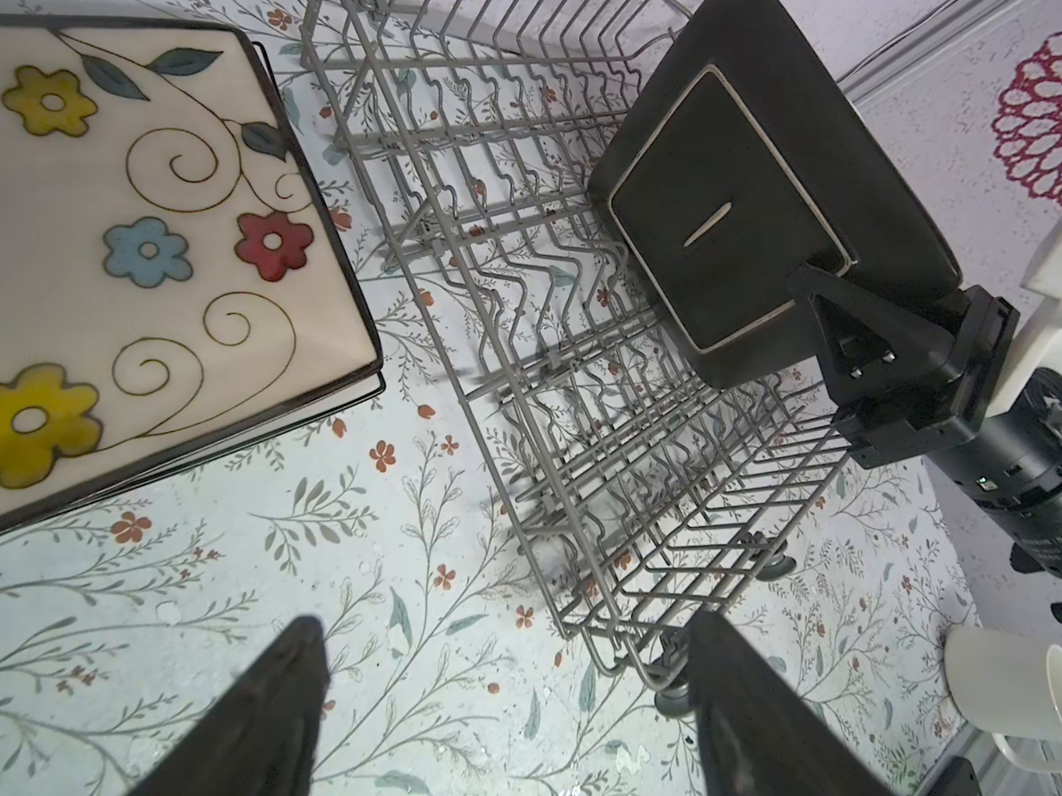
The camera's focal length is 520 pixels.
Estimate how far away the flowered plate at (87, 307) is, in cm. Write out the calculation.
True size ≈ 22.6 cm
Edge pixels: (95, 18), (95, 497)
Size in pixels = 497 − 18 = 479 px
Depth = focal length × true size / size in pixels = 520 × 22.6 / 479 = 24.5 cm
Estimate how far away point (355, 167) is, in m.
0.361
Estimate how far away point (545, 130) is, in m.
0.474
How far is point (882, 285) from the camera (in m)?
0.285
